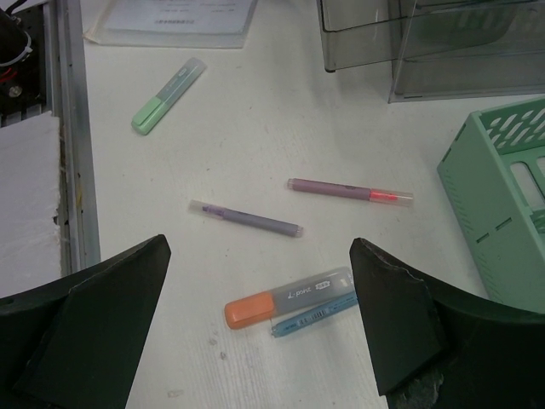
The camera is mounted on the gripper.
If the aim is to nudge the green highlighter at (159, 104) so it ends up nearer the blue pen at (339, 304), should the gripper contact the green highlighter at (159, 104) on its left or right side from the camera's perspective? Answer in JSON.

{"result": "left"}

To set a block down between the orange-capped highlighter at (322, 287) and the green highlighter at (159, 104) in the image, which side of the orange-capped highlighter at (322, 287) should it go on, left or right? Answer in JSON.

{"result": "left"}

If the purple pen at (213, 210) slid a bit rightward in the camera's view, would the room between it and the gripper become larger or smaller? Answer in JSON.

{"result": "smaller"}

